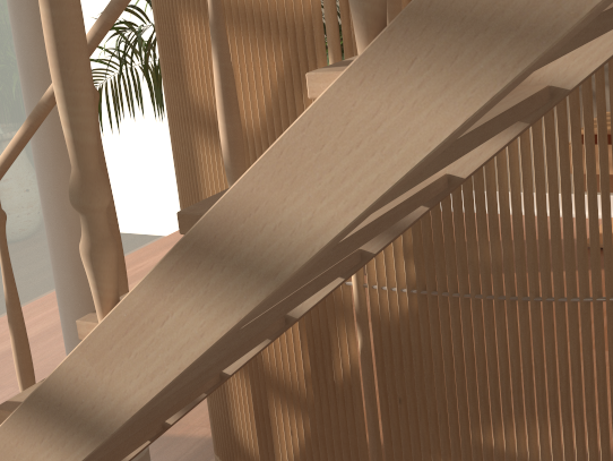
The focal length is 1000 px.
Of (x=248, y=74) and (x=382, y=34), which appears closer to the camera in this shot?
(x=382, y=34)

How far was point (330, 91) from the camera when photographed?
1.02m

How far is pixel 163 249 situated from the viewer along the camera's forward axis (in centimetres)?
588

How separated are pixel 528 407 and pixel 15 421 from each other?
4.09ft

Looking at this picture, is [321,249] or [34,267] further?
[34,267]

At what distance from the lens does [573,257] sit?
2164 millimetres

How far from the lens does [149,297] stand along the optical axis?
4.03 ft

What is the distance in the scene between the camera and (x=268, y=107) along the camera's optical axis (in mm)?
2416

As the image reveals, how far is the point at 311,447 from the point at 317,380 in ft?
0.69

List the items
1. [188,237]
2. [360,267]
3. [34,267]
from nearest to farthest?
1. [188,237]
2. [360,267]
3. [34,267]

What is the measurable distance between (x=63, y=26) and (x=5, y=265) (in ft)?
5.69

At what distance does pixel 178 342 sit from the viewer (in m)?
1.23

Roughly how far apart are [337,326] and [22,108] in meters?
3.14

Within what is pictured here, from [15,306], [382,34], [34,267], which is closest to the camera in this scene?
[382,34]

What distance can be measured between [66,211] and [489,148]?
148 centimetres

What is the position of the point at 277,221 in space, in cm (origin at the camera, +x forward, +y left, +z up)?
(110, 3, 1)

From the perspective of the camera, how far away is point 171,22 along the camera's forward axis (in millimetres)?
2661

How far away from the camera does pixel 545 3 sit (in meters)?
0.89

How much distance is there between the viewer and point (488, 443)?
2357 millimetres

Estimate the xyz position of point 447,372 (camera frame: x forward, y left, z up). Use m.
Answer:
(2.34, -0.32, -0.32)

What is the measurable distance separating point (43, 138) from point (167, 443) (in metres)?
1.25

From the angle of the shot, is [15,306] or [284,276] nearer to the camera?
[284,276]

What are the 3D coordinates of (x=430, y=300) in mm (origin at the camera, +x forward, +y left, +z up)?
(2308, -276, -156)
